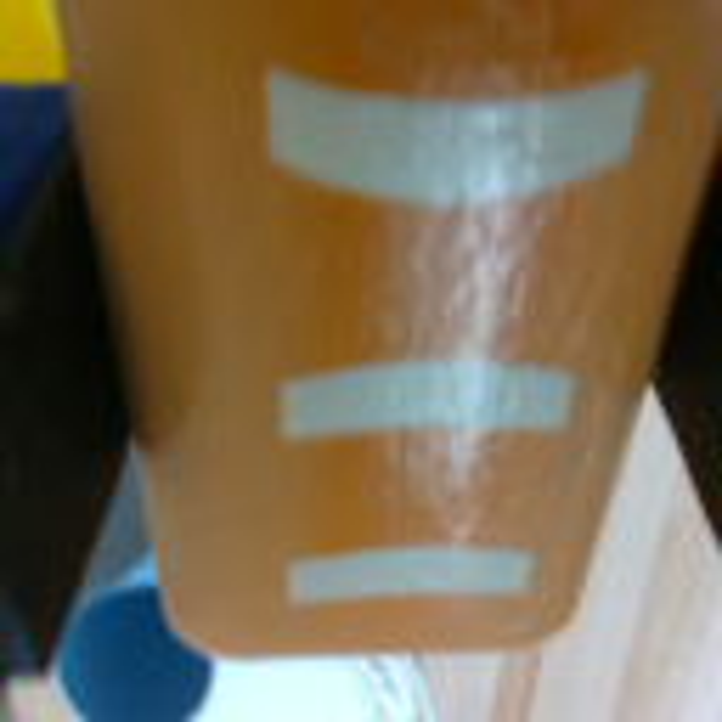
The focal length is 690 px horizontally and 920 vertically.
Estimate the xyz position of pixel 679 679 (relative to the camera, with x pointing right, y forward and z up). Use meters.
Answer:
(0.251, 0.555, -0.189)

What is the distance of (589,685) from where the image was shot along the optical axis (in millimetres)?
557

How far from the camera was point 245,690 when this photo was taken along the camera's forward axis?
0.53 m

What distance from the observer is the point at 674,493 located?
0.48 meters

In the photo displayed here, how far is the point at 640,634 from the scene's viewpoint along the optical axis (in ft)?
1.76

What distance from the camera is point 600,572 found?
1.658 ft

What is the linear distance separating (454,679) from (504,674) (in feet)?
0.13

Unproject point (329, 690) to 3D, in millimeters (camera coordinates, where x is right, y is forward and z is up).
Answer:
(-24, 534, -189)

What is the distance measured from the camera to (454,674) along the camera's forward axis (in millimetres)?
539

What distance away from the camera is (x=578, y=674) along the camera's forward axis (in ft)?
1.81

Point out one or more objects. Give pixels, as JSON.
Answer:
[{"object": "bread", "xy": [397, 313]}]

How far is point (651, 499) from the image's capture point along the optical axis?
0.48 metres
